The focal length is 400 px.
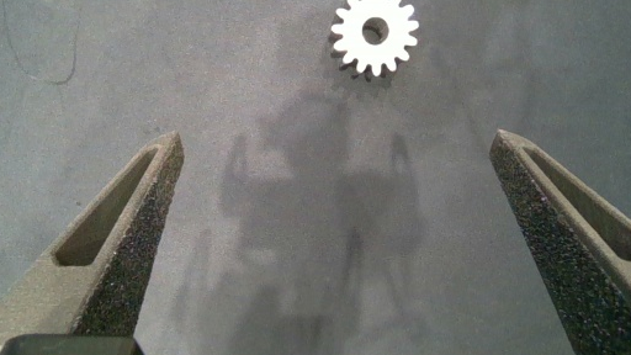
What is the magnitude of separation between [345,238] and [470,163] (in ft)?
0.323

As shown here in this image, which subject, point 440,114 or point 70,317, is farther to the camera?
point 440,114

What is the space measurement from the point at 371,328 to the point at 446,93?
0.172 m

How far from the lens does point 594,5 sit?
10.15 inches

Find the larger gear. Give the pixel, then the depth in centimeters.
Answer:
[375,31], 24.9 centimeters

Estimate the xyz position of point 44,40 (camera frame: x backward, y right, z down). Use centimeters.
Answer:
(-25.1, -17.8, -9.0)

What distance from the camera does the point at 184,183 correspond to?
0.270m

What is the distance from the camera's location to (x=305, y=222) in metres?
0.277

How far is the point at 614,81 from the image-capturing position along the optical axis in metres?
0.267

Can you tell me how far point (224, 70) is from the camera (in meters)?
0.258

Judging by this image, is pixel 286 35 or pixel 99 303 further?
pixel 286 35

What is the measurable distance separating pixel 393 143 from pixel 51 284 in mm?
226

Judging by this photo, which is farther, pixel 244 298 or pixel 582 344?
pixel 244 298

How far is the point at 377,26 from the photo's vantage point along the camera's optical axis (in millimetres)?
240

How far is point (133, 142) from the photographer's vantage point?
264mm

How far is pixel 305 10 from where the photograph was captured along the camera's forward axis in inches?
9.95

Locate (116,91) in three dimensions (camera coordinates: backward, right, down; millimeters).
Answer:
(-258, -132, -57)

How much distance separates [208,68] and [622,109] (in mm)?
275
